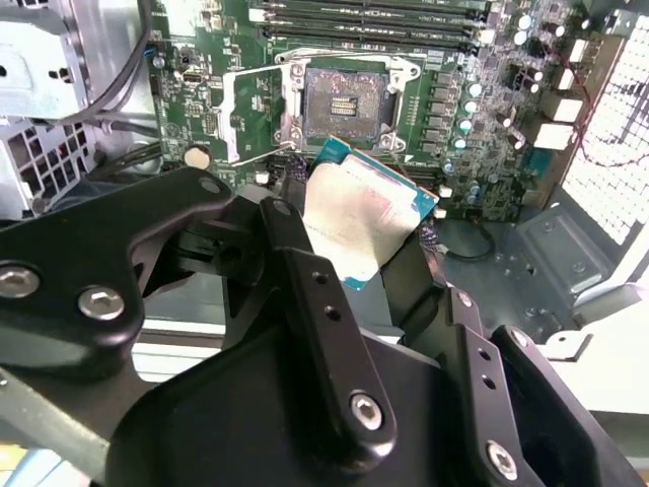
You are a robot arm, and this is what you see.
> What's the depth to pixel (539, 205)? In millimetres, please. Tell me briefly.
The distance between the lens and pixel (539, 205) is 314 millimetres.
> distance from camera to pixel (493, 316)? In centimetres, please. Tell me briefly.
From the viewpoint of this photo, pixel (493, 316) is 26.3 centimetres away.
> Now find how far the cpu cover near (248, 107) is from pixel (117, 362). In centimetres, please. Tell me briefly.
Pixel (117, 362) and the cpu cover near (248, 107) are 27.0 centimetres apart.
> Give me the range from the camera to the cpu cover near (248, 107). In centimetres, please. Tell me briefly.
In camera coordinates, the cpu cover near (248, 107) has a depth of 30.2 centimetres.
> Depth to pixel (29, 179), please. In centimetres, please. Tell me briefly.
In camera coordinates, pixel (29, 179) has a depth of 26.3 centimetres.
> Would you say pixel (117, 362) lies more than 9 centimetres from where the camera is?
no
